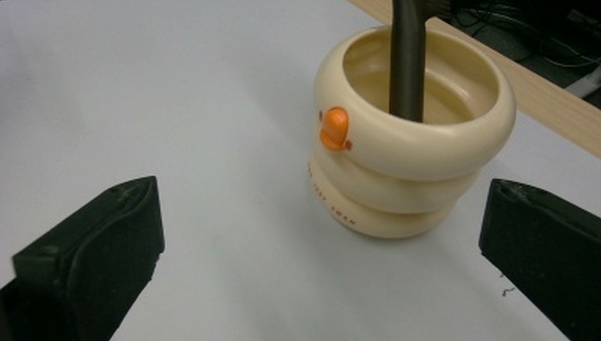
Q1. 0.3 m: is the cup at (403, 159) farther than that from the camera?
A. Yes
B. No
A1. B. No

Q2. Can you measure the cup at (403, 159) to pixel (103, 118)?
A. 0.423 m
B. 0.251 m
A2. B. 0.251 m

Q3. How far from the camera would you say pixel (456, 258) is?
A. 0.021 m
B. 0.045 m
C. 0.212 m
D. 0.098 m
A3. C. 0.212 m

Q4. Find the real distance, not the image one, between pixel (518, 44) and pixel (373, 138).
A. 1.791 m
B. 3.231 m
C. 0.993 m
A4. A. 1.791 m

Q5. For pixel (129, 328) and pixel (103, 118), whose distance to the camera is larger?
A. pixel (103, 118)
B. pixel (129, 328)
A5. A. pixel (103, 118)

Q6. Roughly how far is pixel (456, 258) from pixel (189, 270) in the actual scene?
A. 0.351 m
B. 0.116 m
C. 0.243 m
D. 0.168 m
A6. D. 0.168 m

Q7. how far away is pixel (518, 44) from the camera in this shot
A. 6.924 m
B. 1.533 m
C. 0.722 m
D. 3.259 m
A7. B. 1.533 m

